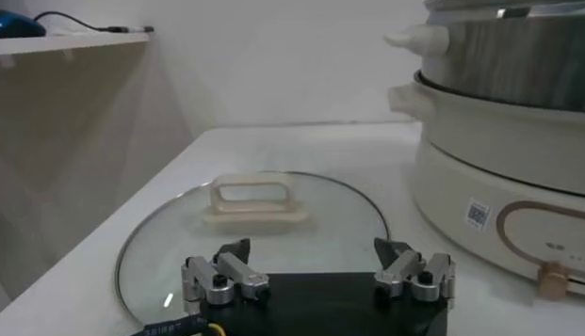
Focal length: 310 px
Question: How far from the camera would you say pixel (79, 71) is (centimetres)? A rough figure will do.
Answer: 68

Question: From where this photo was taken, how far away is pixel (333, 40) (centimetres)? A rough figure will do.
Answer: 61

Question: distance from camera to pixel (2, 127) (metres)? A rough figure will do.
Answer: 0.75

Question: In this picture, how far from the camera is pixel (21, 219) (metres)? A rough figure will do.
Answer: 0.87

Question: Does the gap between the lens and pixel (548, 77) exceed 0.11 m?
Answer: yep

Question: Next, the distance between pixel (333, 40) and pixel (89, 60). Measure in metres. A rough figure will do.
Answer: 0.52

